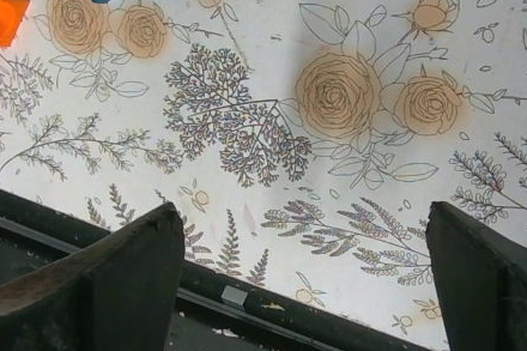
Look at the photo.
* **forward reach from the gripper tips to the black base rail at 298,338:** 0.017 m
* **the black base rail at 298,338 lateral offset from the gripper axis:** left 0.004 m
